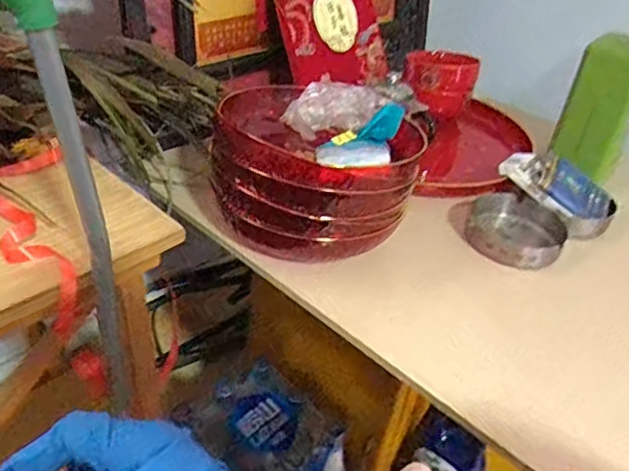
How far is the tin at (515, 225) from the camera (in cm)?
65.2
